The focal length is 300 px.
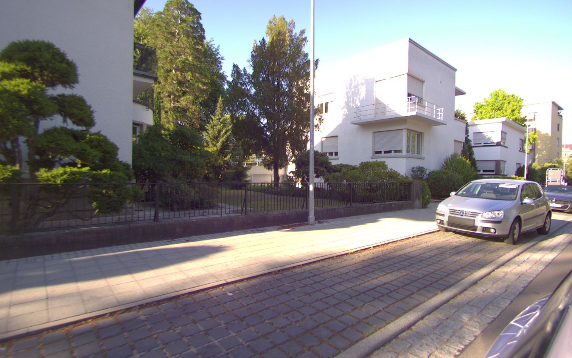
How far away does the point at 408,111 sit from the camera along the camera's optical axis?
17.1 metres

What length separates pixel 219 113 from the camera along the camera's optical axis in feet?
83.3

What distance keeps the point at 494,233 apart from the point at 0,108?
9557mm

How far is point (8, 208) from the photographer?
18.2ft

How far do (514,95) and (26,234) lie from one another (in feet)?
189

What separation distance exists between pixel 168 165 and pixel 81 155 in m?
5.16

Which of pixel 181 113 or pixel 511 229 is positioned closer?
pixel 511 229

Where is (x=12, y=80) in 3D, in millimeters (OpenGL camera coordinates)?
(-4319, 1457, -4741)

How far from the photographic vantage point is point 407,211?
36.7 ft

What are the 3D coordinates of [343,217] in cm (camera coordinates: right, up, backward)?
(192, -127, -928)

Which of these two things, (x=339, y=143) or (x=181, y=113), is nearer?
(x=339, y=143)

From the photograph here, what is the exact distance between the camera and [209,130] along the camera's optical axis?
24.4 metres

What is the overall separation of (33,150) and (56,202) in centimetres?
101

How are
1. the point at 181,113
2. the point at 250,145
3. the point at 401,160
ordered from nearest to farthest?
the point at 250,145
the point at 401,160
the point at 181,113

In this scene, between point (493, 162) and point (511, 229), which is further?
point (493, 162)

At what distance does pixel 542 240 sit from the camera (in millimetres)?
7454

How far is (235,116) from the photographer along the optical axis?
50.5 ft

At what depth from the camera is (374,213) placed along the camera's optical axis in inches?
406

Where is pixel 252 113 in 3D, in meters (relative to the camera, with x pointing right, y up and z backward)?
(-1.61, 3.27, -16.25)

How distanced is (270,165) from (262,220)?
412 inches

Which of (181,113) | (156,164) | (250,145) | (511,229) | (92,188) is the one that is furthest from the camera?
(181,113)

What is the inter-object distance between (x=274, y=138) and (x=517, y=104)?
4394cm

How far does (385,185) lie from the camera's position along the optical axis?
11.9 m
